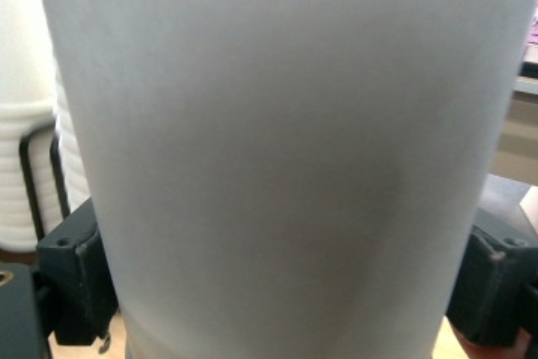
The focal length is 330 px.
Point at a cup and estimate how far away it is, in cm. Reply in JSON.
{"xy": [286, 164], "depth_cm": 4.3}
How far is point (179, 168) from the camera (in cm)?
4.6
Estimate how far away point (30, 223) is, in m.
0.269
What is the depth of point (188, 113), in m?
0.042
